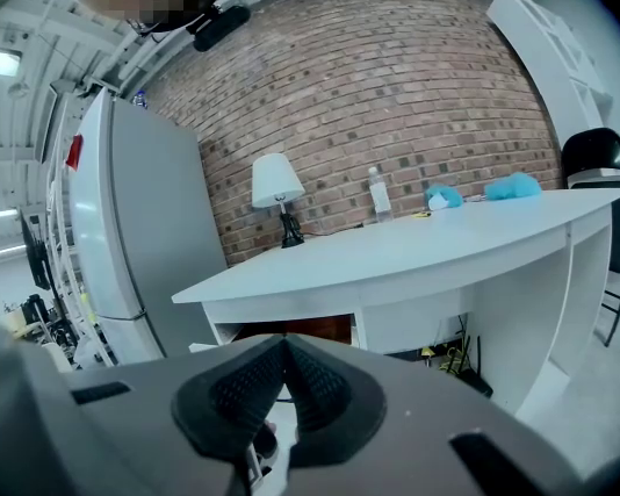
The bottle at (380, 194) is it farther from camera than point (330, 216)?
No.

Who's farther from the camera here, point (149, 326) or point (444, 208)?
Point (444, 208).

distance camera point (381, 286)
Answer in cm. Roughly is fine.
About 25 cm.

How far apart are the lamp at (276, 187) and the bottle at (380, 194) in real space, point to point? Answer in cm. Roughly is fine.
About 39 cm.

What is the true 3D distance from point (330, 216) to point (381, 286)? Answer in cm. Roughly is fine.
About 55 cm.

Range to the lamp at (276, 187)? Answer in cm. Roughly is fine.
About 57 cm.

